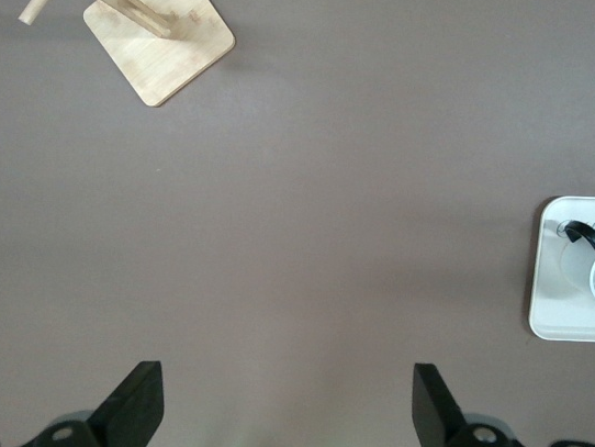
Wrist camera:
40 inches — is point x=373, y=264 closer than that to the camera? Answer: Yes.
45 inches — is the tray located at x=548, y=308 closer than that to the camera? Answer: Yes.
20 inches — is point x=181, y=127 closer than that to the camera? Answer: No.
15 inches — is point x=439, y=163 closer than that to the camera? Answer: No.
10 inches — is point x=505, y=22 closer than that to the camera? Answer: No.
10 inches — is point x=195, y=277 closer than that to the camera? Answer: No.
